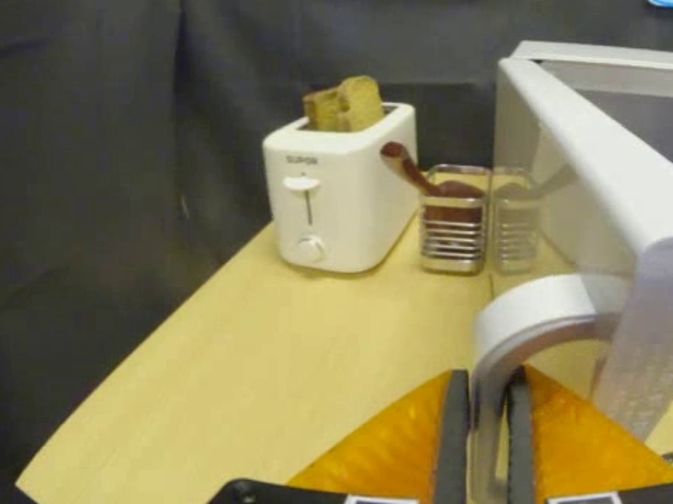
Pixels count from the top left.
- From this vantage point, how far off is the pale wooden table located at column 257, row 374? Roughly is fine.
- 41 cm or so.
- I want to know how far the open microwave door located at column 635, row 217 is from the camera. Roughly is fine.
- 9 cm or so.
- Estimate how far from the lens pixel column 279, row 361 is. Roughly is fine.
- Maybe 43 cm.
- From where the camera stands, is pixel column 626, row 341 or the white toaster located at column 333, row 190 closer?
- Pixel column 626, row 341 is the nearer one.
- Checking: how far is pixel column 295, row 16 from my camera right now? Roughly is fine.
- Somewhere near 75 cm.
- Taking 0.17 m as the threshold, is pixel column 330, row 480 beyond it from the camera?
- No
